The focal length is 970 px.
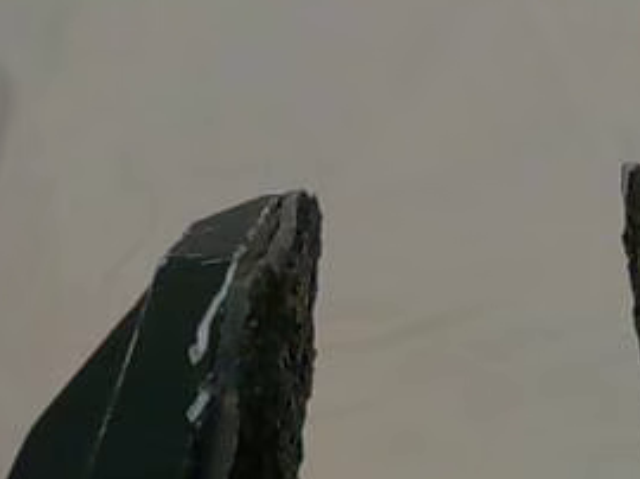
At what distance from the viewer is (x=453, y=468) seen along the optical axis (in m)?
0.38

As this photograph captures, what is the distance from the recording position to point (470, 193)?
0.45 metres

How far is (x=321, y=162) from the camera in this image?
483 millimetres

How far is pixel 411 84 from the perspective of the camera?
50.1 cm

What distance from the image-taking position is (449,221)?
445mm

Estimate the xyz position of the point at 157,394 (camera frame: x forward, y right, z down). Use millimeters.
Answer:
(70, -11, 11)

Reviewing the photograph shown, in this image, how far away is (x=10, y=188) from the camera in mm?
515

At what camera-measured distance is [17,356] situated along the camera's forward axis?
45.4 centimetres

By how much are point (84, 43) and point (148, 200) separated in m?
0.14

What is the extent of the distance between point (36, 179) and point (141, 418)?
469 mm

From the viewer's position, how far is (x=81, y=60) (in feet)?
1.86

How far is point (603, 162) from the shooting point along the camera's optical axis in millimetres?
445

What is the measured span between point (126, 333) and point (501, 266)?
1.185 feet

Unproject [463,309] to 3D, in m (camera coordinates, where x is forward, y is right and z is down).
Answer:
(0.417, 0.062, 0.030)

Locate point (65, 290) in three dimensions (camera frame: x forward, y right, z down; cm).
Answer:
(47.0, -11.9, 2.3)
